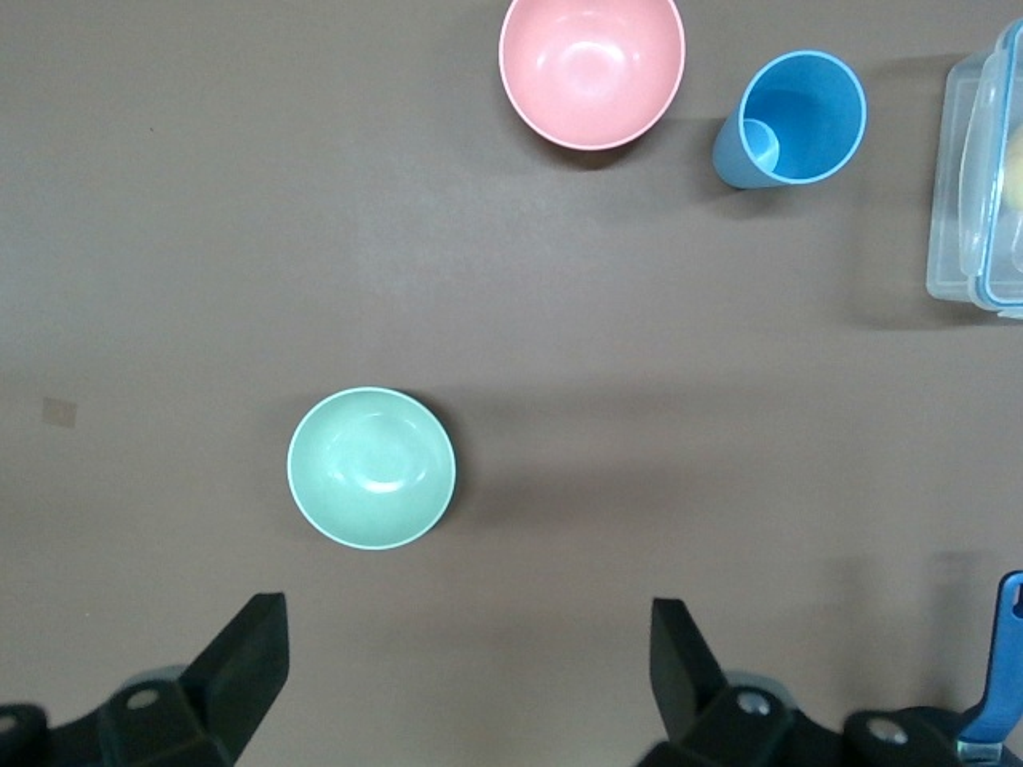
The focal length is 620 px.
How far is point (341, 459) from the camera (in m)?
0.537
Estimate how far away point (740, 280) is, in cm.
52.0
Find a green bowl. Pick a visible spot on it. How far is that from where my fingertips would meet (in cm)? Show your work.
Where the fingertips would meet: pixel (474, 611), depth: about 16.4 cm
Green bowl: pixel (371, 456), depth: about 54.0 cm
Forward = object depth - fingertip depth = 54.0 - 16.4 = 37.6 cm
Right of the fingertips: about -11.5 cm
Down from the fingertips: about 0.2 cm
Total distance = sqrt(forward^2 + right^2 + down^2) = sqrt(37.6^2 + (-11.5)^2 + 0.2^2) = 39.3 cm
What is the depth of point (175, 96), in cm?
50.4
